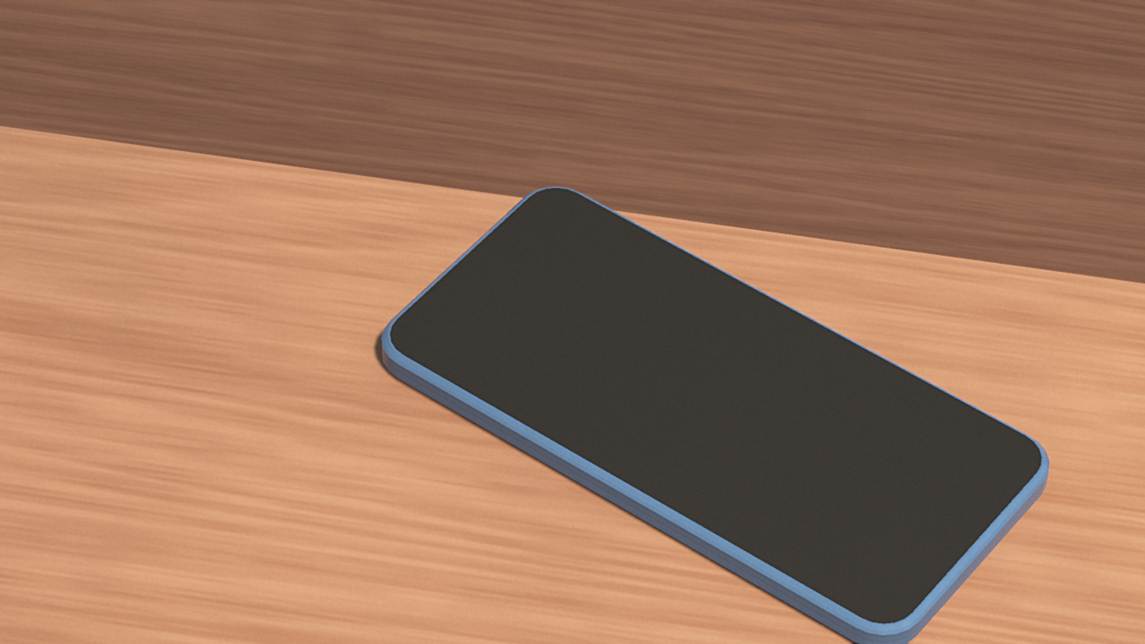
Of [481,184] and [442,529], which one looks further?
[481,184]

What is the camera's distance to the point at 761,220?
1999 millimetres

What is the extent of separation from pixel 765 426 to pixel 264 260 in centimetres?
13.5

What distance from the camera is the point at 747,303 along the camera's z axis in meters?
0.947

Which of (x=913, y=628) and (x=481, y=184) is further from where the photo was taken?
(x=481, y=184)

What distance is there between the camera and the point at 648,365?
0.932m

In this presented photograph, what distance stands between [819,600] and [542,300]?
111mm

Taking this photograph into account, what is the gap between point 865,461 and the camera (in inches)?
35.94

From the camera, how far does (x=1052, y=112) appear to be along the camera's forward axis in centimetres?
206.0

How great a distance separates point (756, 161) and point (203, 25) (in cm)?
30.7

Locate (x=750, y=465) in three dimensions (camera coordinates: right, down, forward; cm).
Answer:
(4.1, 3.3, 91.1)

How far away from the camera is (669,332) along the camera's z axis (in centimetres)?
94.0

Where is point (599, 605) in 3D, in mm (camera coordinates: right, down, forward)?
(6, 64, 892)

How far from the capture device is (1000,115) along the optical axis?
205.7 centimetres

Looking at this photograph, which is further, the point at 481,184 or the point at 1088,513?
the point at 481,184

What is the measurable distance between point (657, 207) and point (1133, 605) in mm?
1118

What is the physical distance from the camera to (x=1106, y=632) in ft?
2.920
